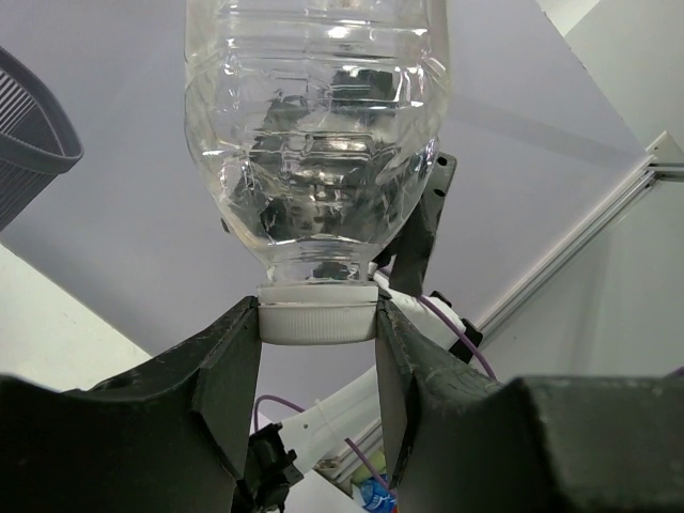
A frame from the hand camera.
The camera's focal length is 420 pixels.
[INFO] measured depth of the point at x=271, y=142: 105mm
[INFO] lens-to-point at x=230, y=352 distance: 101mm
[INFO] the point at x=264, y=217 → the point at x=422, y=29 length: 63mm
[INFO] the point at x=433, y=98 distance from lens: 109mm
[INFO] depth of the point at x=557, y=121: 787mm
[INFO] sensor-to-point at x=264, y=217 distance: 114mm
